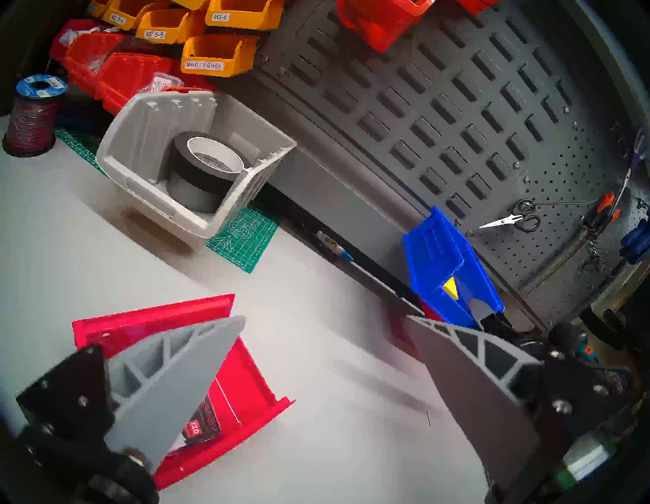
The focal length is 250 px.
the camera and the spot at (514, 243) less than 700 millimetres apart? Yes.
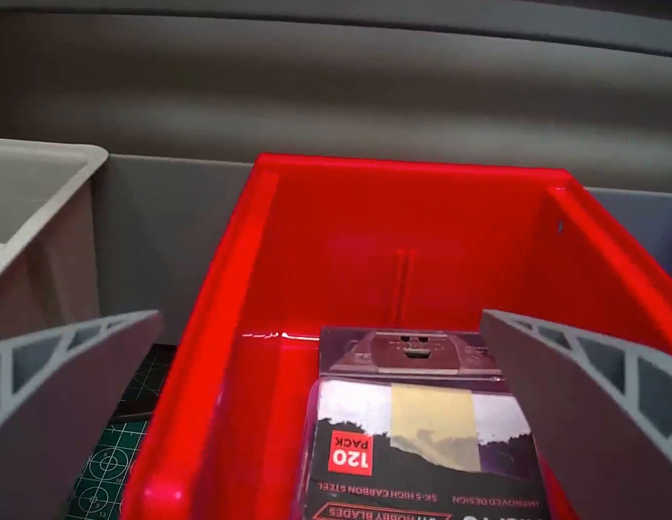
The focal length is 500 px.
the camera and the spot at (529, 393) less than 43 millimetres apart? No.
